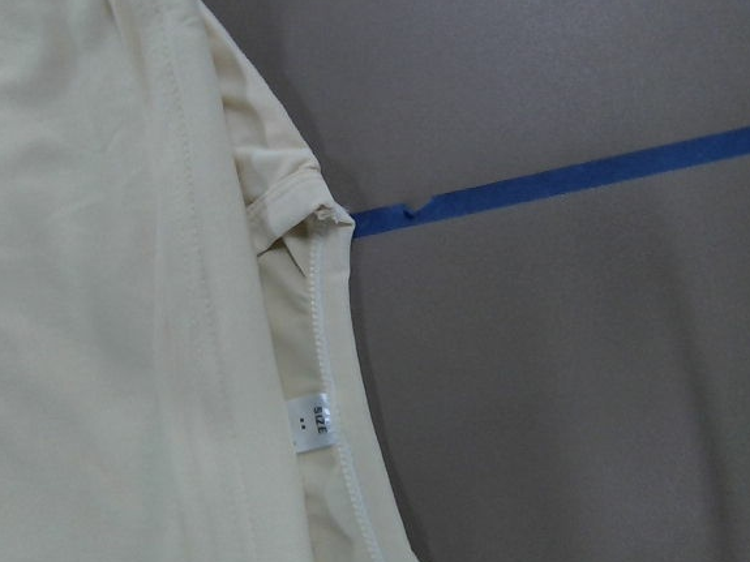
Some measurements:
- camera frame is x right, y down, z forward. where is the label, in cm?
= (-2.4, 6.2, 23.0)
